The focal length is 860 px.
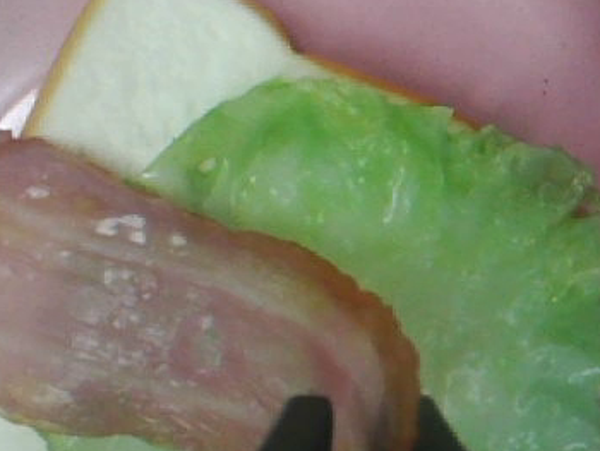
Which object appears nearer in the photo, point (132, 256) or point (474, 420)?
point (132, 256)

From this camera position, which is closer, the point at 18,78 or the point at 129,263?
the point at 129,263

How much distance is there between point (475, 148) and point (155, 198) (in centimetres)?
6.1

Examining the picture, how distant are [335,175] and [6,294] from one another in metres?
0.060

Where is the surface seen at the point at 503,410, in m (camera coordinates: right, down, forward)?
(0.040, 0.037, 0.166)

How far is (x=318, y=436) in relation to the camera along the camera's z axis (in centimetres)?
10.3

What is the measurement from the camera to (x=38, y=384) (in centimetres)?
14.7

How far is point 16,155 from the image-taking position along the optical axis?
0.153m

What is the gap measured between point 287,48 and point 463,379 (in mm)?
72

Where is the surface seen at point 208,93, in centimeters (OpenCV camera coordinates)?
(-1.7, -2.4, 16.1)

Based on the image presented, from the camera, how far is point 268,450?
0.099m

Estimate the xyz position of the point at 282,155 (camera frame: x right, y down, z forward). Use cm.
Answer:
(-0.3, -1.3, 15.9)

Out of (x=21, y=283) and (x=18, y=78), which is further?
(x=18, y=78)

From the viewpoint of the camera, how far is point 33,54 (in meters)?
0.175

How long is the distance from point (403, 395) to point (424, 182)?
5.7cm

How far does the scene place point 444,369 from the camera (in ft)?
0.540

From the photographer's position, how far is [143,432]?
148 millimetres

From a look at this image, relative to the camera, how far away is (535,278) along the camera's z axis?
0.548 ft

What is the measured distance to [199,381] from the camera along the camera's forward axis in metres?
0.143

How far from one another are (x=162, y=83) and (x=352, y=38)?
0.044m

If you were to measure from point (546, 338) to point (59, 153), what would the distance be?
99 millimetres
